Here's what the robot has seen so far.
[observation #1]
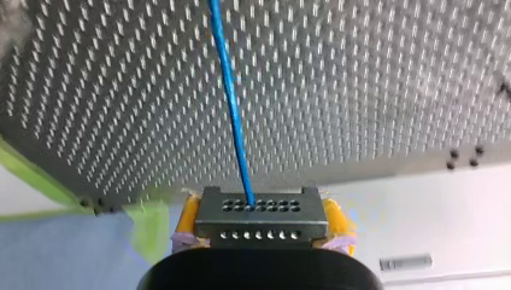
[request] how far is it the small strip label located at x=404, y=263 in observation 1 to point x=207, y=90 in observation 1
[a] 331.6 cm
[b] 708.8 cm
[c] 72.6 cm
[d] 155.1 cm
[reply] [c] 72.6 cm
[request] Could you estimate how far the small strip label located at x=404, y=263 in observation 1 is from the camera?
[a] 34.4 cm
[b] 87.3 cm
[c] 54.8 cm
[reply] [b] 87.3 cm
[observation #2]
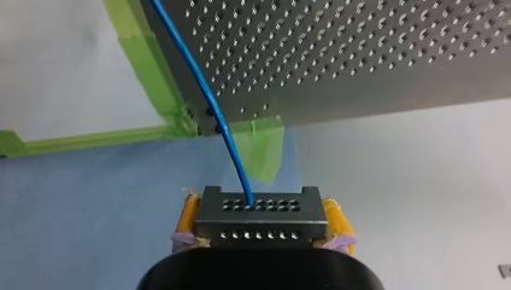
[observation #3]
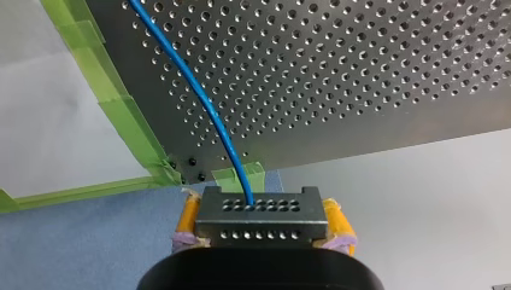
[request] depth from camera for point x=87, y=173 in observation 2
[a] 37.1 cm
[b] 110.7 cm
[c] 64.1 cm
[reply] [c] 64.1 cm
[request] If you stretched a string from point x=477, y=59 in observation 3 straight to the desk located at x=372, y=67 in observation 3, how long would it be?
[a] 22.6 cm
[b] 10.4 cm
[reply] [b] 10.4 cm
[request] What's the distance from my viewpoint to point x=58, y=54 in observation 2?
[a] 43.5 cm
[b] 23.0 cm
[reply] [a] 43.5 cm
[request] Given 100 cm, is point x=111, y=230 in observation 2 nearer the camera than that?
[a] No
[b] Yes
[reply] [b] Yes
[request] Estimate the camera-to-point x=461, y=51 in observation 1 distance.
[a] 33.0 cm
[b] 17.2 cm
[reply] [a] 33.0 cm
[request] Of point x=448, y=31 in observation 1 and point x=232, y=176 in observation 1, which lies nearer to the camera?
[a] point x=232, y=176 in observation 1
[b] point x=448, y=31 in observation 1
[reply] [b] point x=448, y=31 in observation 1
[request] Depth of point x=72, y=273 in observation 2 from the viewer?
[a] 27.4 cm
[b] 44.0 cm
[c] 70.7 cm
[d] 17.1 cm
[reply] [c] 70.7 cm
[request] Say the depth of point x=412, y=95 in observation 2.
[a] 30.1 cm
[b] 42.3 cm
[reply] [b] 42.3 cm
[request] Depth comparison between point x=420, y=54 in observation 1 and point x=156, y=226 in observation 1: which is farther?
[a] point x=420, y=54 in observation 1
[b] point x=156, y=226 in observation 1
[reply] [b] point x=156, y=226 in observation 1
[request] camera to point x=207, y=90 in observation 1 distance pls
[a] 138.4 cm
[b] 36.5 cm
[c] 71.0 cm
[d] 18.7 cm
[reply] [b] 36.5 cm
